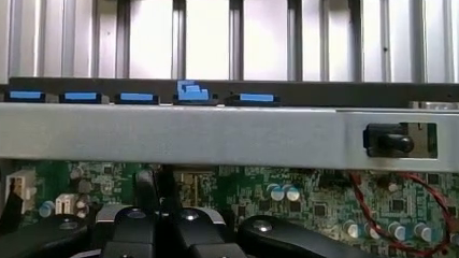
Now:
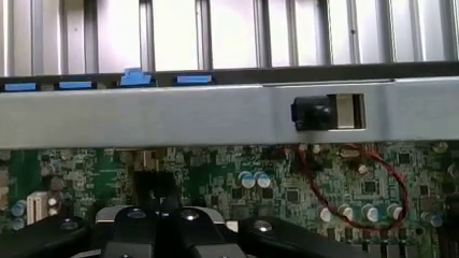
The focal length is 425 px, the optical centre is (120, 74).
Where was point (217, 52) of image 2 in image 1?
[248, 62]
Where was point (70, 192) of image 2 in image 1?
[97, 196]
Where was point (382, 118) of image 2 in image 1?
[454, 149]
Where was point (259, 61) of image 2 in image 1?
[290, 74]
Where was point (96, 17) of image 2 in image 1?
[128, 22]
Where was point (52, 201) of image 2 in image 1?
[80, 204]
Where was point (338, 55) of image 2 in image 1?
[369, 72]
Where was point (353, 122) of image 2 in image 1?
[424, 151]
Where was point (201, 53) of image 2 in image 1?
[232, 62]
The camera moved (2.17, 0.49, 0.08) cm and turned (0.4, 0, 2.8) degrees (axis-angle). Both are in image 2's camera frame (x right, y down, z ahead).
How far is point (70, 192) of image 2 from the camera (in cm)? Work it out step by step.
Same point in image 1: (97, 196)
Lens distortion: small
Corrected for the turn = (97, 196) rotated by (-0.4, 0, -2.8) degrees = (103, 200)
Parallax in x = 103 - 70 = 33 px
Pixels from centre = 103 - 120 = -17 px
Depth = (focal length * move right - pixels from centre * move ahead) / parallax = (425 * 2.17 - (-17) * 0.08) / 33 = (922.25 - (-1.36)) / 33 = 923.61 / 33 = 28.0 cm
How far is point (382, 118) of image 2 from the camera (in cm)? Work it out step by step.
Same point in image 1: (454, 149)
Lens distortion: too large to triangulate
Estimated depth ~ 11.5 cm
